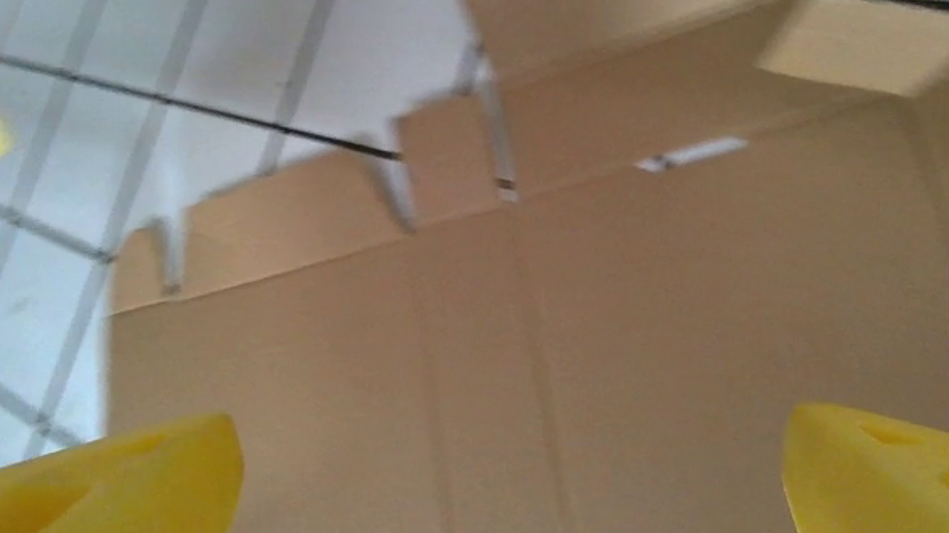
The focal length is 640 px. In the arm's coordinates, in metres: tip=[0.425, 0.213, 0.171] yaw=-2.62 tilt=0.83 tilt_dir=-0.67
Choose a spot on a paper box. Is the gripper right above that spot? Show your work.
Paper box: pixel (623, 301)
Where the gripper would land: (670, 413)
Gap right in the image ≈ -0.014 m
Gap up in the image ≈ 0.042 m
Image right, in the arm's axes = (cos(yaw), sin(yaw)) = (cos(-2.62), sin(-2.62)) = (-0.867, -0.498)
Image up, in the arm's axes = (-sin(yaw), cos(yaw)) = (0.498, -0.867)
Move = gap right * image right + gap up * image up = -0.014 * (-0.867, -0.498) + 0.042 * (0.498, -0.867) = (0.033, -0.029) m
New position = tip + move = (0.425, 0.213) + (0.033, -0.029) = (0.458, 0.184) m
Distance to move = sqrt(0.033^2 + (-0.029)^2) = 0.044 m
Lined up (within 0.02 m)? 0.044 >= 0.02, so no
